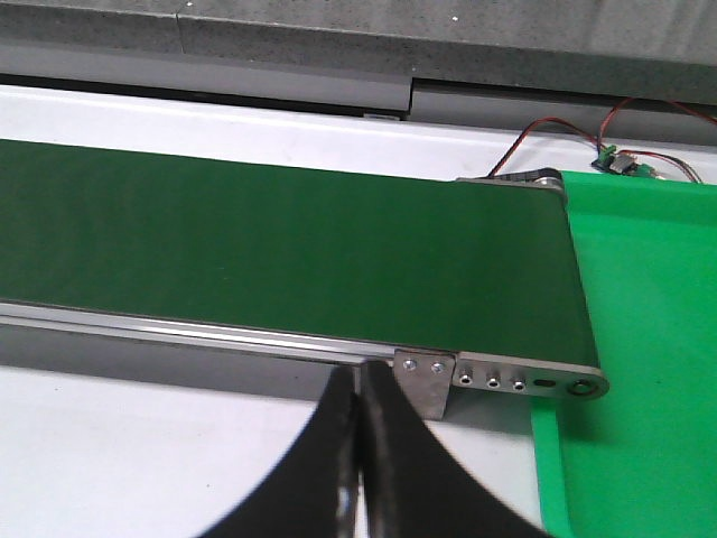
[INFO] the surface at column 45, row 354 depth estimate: 0.36m
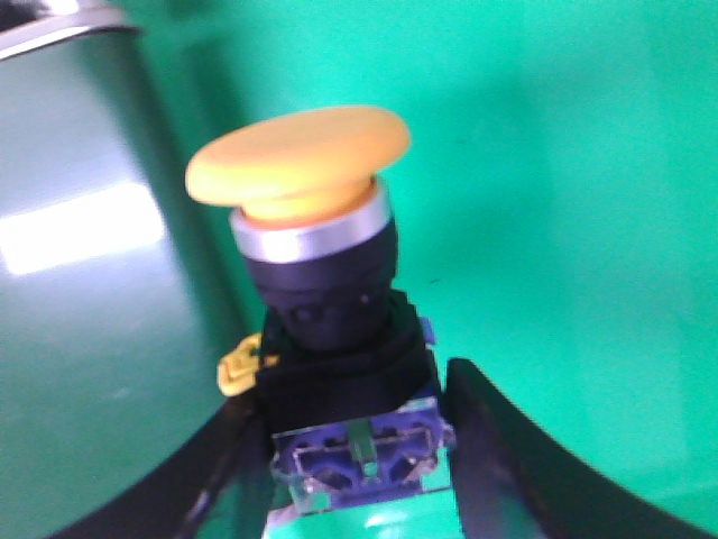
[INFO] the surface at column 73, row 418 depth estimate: 0.17m
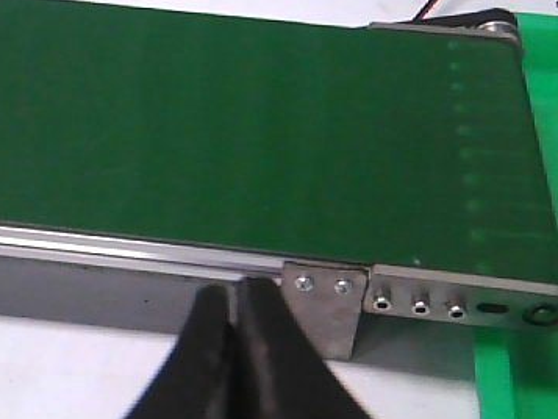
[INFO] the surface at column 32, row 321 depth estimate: 0.35m
